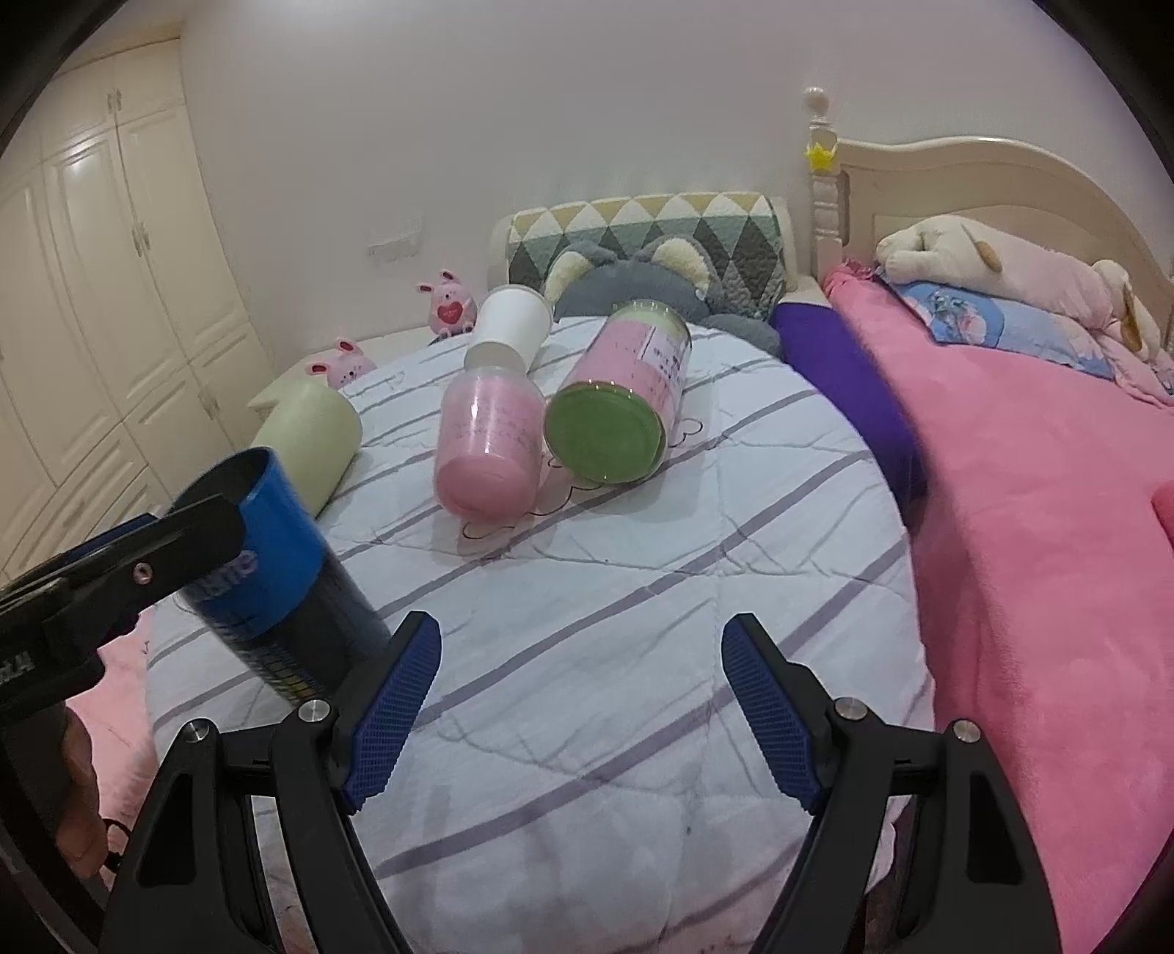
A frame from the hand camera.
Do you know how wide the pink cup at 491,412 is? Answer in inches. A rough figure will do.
about 2 inches
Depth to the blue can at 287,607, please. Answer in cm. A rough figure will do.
about 13 centimeters
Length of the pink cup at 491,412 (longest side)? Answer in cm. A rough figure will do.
about 8 centimeters
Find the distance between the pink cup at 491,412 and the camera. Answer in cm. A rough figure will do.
about 23 centimeters
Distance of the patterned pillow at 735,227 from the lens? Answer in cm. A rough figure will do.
about 83 centimeters
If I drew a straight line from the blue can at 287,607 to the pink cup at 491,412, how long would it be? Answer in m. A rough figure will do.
about 0.14 meters
